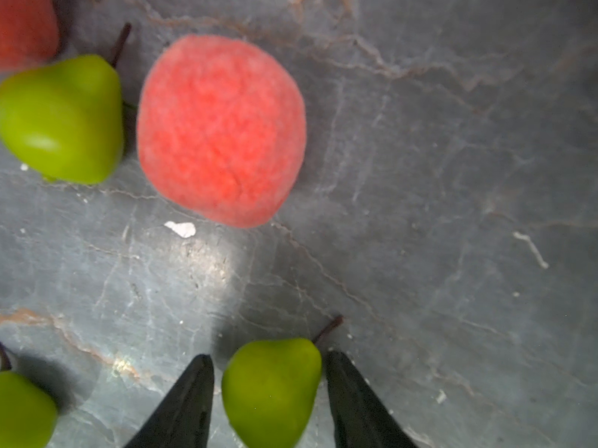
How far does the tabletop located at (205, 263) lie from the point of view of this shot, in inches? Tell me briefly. Measured from the camera, the tabletop located at (205, 263) is 3.6 in away.
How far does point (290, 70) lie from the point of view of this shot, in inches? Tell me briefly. Measured from the camera, point (290, 70) is 3.1 in away.
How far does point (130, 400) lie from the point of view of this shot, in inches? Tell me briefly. Measured from the camera, point (130, 400) is 4.1 in away.
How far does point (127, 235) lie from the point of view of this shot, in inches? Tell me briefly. Measured from the camera, point (127, 235) is 3.5 in away.
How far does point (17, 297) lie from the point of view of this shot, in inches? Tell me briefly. Measured from the camera, point (17, 297) is 3.7 in away.
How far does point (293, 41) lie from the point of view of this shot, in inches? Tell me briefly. Measured from the camera, point (293, 41) is 3.0 in away.
